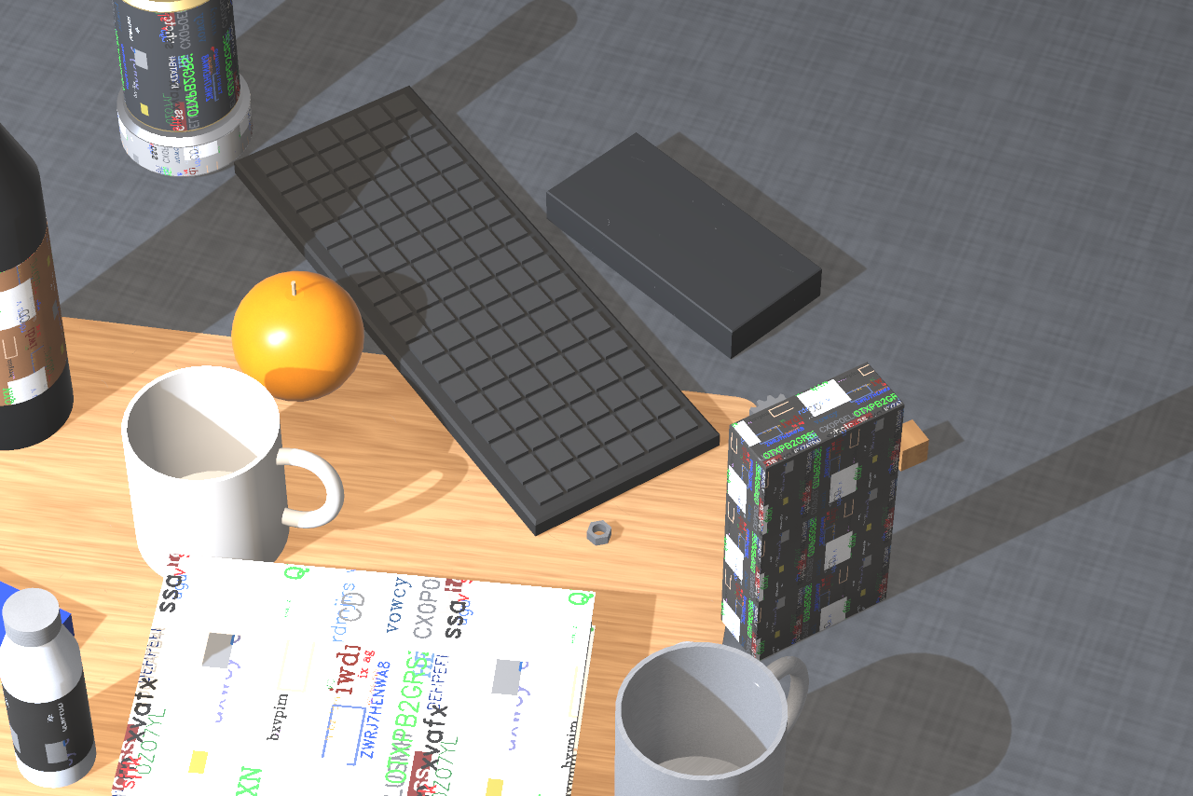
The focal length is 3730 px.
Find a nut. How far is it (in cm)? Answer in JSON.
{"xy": [598, 528], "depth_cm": 218.2}
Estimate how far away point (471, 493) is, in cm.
220.3
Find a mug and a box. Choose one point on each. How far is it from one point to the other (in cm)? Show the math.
Mug: pixel (211, 444), depth ≈ 219.1 cm
Box: pixel (683, 244), depth ≈ 230.5 cm
Difference in the image plane ≈ 30.5 cm
Depth difference = 230.5 − 219.1 = 11.4 cm
Distance = √(difference in the image plane² + depth difference²) = √(30.5² + 11.4²) = 32.6 cm
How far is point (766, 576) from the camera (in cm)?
206.4
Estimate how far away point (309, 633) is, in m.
2.093
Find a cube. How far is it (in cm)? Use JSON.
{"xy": [912, 446], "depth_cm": 220.4}
